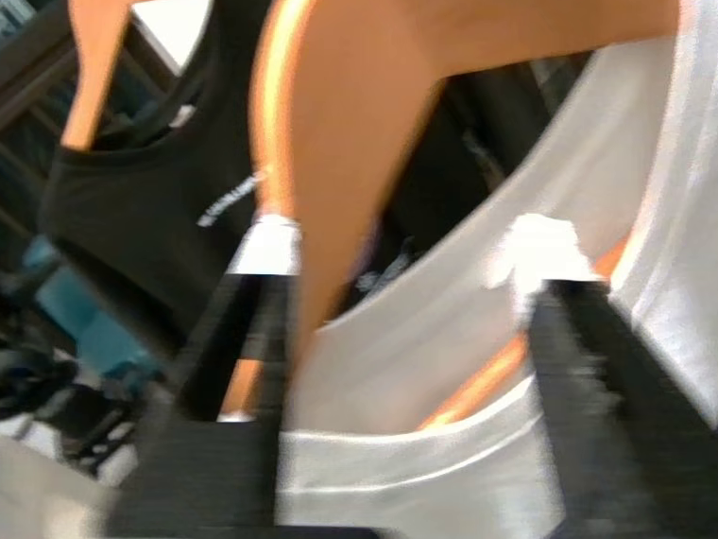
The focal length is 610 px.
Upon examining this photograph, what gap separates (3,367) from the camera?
2.152 ft

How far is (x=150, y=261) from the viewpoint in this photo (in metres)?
0.596

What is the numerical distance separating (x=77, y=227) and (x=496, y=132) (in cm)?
41.8

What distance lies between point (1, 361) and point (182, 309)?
8.55 inches

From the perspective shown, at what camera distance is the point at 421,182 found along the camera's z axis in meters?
0.652

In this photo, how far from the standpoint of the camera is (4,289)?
653 mm

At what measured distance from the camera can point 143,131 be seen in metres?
0.559

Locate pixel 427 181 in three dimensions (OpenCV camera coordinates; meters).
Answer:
(0.074, -0.095, 0.655)

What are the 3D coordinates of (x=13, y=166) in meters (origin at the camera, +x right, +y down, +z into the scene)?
(-0.871, -0.259, 1.520)

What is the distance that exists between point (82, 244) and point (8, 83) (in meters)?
1.189

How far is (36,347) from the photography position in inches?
27.58

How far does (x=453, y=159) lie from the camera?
2.119 ft

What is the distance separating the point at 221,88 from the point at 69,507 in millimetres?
376

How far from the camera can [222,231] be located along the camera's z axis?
2.000 ft

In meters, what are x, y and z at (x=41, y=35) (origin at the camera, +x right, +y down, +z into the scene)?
(-0.804, -0.592, 1.516)

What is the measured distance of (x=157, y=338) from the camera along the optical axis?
61.3cm
